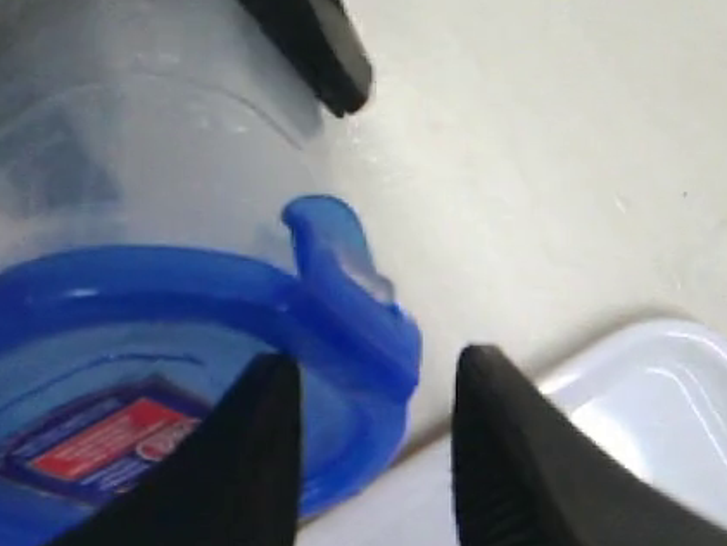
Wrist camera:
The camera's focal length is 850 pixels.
Which is further off, the surface at (527, 342) or the surface at (221, 455)?
Options: the surface at (221, 455) | the surface at (527, 342)
the surface at (527, 342)
Along the viewing direction, how far away is the white tray @ (693, 436)?
Options: 4 in | 12 in | 7 in | 20 in
12 in
how far away is the white tray @ (693, 436) from the surface at (441, 508)
In inches, please.
4 in
What distance separates the surface at (479, 398) from the camera?
Options: 4 in | 3 in
4 in
What is the distance between the camera and the surface at (531, 501)?
Options: 6 in | 13 in | 3 in | 2 in
3 in
depth from camera for the surface at (624, 268)
Options: 33 in | 12 in | 20 in
12 in
